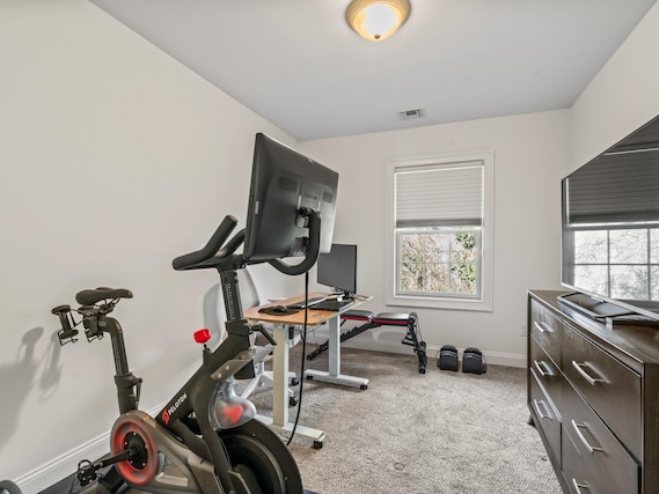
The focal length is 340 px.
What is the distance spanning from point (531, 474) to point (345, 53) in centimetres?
280

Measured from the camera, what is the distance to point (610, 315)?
1401 millimetres

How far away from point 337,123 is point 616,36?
91.6 inches

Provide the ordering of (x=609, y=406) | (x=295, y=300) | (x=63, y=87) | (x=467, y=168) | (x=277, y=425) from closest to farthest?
(x=609, y=406), (x=63, y=87), (x=277, y=425), (x=295, y=300), (x=467, y=168)

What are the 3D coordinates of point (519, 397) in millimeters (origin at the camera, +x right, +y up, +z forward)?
(1542, -1222, 2748)

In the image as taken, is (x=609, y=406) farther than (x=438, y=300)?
No

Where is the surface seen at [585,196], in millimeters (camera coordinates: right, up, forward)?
(1386, 276, 1836)

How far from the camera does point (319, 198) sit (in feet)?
4.04

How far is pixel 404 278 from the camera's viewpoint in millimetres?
3996

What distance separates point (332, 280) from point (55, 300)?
203cm

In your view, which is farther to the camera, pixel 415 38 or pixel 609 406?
pixel 415 38

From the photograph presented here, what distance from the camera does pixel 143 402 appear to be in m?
2.22

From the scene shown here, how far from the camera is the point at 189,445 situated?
130 centimetres

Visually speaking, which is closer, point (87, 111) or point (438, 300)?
point (87, 111)

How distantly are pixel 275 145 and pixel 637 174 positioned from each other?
145cm

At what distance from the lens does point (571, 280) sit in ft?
6.65

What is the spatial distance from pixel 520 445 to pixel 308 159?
2.16 m

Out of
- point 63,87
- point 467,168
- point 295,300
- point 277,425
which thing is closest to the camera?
point 63,87

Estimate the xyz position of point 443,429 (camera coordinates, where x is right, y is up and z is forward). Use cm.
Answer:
(76, -122, 226)

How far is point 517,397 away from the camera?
9.02 ft

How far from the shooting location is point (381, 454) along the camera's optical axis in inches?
78.1

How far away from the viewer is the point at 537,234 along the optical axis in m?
3.40

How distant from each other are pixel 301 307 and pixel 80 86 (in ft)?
6.26
